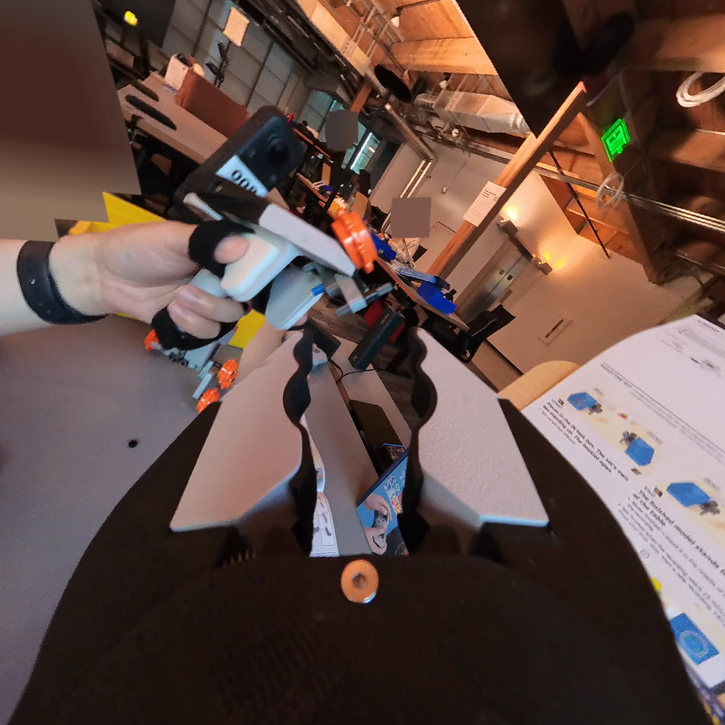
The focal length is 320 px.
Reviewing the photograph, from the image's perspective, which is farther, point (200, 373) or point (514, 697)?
point (200, 373)

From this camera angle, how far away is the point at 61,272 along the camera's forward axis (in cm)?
21.8

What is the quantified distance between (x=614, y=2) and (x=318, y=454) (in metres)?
4.18

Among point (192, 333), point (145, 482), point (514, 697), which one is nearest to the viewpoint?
point (514, 697)

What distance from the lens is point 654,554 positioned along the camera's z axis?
32.7 centimetres

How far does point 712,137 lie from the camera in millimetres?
3114

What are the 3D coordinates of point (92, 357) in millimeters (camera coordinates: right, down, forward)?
(-343, -6, 409)

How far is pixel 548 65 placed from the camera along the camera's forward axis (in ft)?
8.57

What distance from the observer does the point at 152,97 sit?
67.49 inches

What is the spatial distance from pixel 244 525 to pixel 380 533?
1.357 feet

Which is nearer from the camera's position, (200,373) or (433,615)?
(433,615)

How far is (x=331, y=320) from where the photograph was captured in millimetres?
2945

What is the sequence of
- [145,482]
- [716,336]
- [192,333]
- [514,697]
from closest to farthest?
[514,697]
[145,482]
[192,333]
[716,336]

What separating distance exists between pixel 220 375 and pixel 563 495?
436 millimetres

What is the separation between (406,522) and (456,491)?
0.37 meters

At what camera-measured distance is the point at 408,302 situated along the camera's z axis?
2.57 meters

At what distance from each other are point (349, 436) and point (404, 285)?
200.6 centimetres

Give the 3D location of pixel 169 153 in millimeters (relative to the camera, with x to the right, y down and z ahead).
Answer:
(-821, -890, 1357)

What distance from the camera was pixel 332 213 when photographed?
3.66 m

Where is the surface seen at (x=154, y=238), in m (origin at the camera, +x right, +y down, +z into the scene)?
(-0.133, -0.079, 0.205)

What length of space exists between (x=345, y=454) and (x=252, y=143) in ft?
1.48

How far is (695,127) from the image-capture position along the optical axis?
322.2 centimetres

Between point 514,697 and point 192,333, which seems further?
point 192,333
